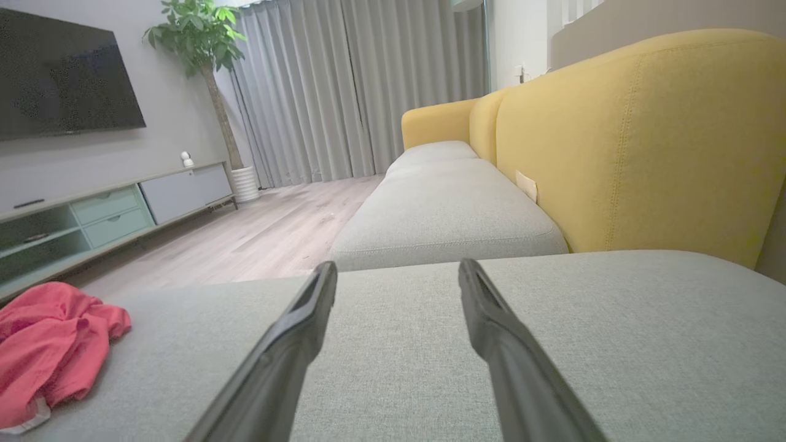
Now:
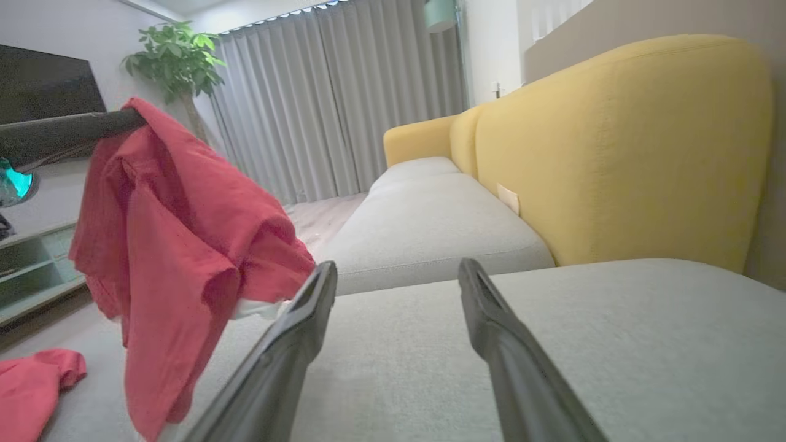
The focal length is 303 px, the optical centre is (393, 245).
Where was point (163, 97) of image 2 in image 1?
[184, 71]
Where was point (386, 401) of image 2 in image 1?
[409, 358]
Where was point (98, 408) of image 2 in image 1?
[148, 356]
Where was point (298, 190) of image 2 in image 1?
[313, 169]
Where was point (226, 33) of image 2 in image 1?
[247, 6]
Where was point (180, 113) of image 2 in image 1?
[200, 87]
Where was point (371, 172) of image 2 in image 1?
[387, 153]
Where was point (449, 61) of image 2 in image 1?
[473, 41]
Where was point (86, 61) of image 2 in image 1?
[110, 32]
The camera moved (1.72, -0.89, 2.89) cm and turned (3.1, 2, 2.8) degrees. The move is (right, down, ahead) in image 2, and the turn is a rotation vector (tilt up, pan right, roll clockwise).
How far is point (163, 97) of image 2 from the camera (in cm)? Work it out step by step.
Same point in image 1: (184, 71)
Lens distortion: small
With the camera's turn undone = (184, 71) rotated by (-3.1, -2, -2.8) degrees = (166, 99)
Shift in x = 166 - 163 = 3 px, too small to triangulate
Estimated depth ~ 299.1 cm
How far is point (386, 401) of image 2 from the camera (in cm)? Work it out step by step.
Same point in image 1: (409, 358)
Lens distortion: small
With the camera's turn undone = (409, 358) rotated by (-3.1, -2, -2.8) degrees = (405, 376)
Shift in y = 376 - 401 = -25 px
Pixels from centre = 376 - 245 = 131 px
Depth = (focal length * move down - pixels from centre * move ahead) / shift = (303 * (-0.89) - 131 * 2.89) / (-25) = (-269.67 - 378.59) / (-25) = -648.26 / (-25) = 25.9 cm
